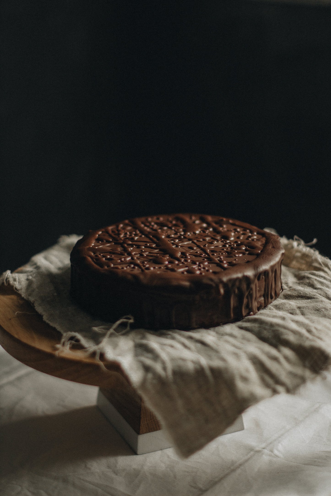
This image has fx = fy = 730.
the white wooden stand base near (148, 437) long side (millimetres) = 143
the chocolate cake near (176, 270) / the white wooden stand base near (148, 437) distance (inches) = 7
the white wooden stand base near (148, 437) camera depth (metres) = 0.73
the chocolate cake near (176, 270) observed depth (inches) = 26
